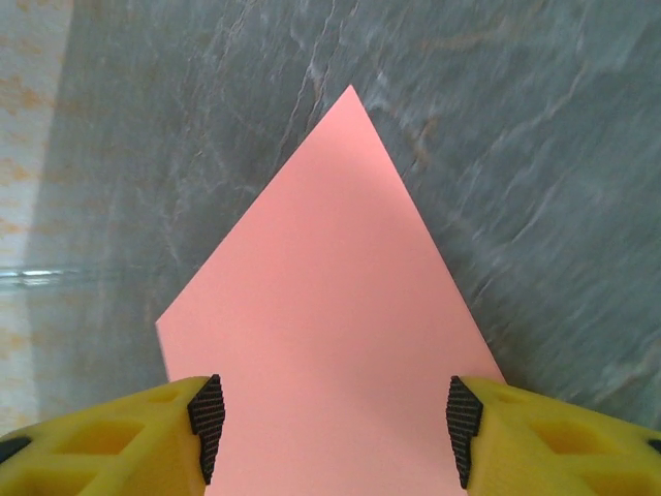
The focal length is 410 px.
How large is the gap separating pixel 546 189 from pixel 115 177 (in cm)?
30.7

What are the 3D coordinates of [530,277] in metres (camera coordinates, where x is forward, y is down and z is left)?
(0.086, 0.007, -0.042)

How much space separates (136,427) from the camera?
0.071 m

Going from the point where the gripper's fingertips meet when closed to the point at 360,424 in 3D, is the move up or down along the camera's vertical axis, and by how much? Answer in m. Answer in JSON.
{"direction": "down", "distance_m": 0.019}

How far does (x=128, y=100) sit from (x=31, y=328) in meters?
0.585

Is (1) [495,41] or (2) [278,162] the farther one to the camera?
(2) [278,162]

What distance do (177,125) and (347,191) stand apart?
13.9 cm

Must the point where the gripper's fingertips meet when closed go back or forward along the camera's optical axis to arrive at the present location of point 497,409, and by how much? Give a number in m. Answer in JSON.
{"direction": "back", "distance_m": 0.020}

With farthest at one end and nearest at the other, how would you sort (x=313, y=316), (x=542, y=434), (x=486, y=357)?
(x=313, y=316) > (x=486, y=357) > (x=542, y=434)

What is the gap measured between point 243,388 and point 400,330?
0.301 ft

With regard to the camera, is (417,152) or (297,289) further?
(297,289)

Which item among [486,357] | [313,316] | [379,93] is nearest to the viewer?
[486,357]

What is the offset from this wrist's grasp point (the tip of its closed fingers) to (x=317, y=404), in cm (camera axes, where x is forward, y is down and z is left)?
(4.2, 1.8, 0.6)

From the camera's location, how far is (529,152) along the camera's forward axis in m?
0.086

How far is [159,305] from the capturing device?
242 millimetres

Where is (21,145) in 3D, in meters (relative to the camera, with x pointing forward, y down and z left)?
(0.527, -0.131, 0.413)

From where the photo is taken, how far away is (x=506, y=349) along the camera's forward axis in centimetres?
9.0

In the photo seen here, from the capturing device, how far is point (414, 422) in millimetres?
106

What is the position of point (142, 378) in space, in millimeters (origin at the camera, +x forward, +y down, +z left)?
(268, 90, 129)

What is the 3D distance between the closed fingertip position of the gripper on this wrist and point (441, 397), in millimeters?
28

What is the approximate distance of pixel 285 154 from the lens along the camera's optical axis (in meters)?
0.148

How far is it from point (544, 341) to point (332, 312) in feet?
0.208

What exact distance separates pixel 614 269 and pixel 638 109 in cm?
2.9

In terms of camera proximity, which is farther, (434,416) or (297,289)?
(297,289)

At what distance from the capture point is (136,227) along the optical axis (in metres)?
0.269

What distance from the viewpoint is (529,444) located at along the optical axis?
2.47 inches

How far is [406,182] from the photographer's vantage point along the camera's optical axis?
10.9 centimetres
